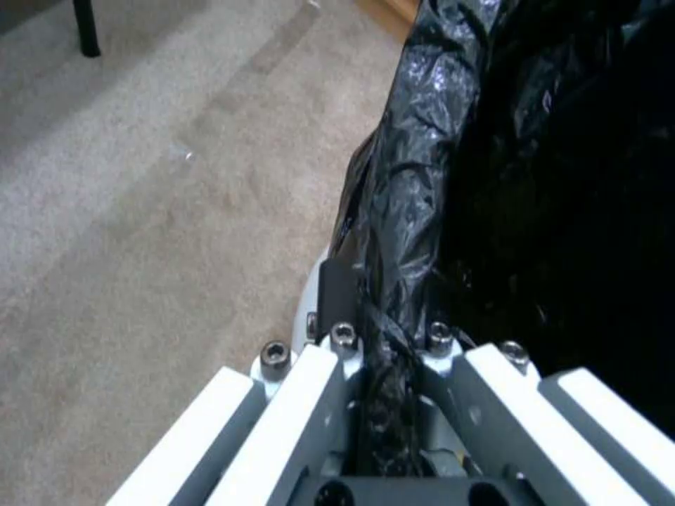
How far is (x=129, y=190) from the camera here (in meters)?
0.517

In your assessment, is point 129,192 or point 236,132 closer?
point 129,192

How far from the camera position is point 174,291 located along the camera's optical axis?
1.580 ft

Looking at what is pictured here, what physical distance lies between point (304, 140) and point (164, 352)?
401 millimetres

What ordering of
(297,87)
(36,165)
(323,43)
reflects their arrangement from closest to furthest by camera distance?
1. (36,165)
2. (297,87)
3. (323,43)

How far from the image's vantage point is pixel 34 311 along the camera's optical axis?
1.346 feet

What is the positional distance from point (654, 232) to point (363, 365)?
18.0cm

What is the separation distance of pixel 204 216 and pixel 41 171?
0.219m

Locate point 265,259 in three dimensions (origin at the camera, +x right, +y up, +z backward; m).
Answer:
(-0.115, -0.009, -0.558)

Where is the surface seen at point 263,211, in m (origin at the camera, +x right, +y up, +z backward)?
(-0.126, 0.053, -0.594)

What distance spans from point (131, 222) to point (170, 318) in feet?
0.421

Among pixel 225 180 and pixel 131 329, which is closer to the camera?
pixel 131 329

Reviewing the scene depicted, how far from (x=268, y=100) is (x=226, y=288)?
337 mm

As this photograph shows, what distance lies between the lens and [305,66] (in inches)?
31.31

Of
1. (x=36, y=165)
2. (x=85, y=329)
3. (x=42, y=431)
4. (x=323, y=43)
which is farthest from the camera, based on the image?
(x=323, y=43)

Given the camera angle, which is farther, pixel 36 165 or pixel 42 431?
pixel 36 165

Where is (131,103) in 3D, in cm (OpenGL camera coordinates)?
(-34.7, 19.0, -58.1)

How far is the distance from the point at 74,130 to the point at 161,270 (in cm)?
22.4

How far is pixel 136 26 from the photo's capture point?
65.5 cm

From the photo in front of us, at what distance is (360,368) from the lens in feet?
0.297

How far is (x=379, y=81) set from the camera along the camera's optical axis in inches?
34.65

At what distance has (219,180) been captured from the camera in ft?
1.912

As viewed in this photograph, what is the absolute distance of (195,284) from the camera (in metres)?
0.498
